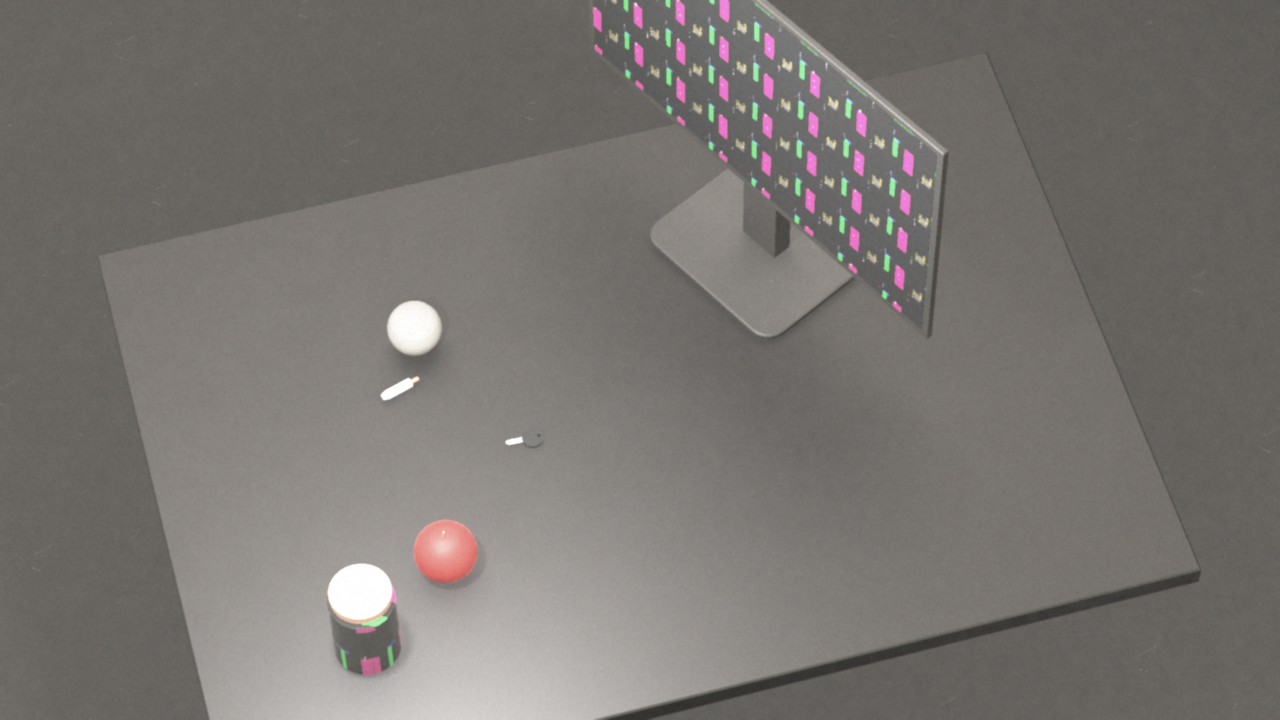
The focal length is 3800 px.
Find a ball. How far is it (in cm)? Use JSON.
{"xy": [414, 328], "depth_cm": 444.1}
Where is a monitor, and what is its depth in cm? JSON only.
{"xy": [787, 160], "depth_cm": 434.1}
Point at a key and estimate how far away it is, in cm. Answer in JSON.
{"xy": [529, 438], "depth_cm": 442.1}
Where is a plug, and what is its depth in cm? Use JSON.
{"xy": [399, 388], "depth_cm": 445.3}
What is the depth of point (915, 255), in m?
4.234
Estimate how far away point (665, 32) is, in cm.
438.7
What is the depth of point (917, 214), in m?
4.172
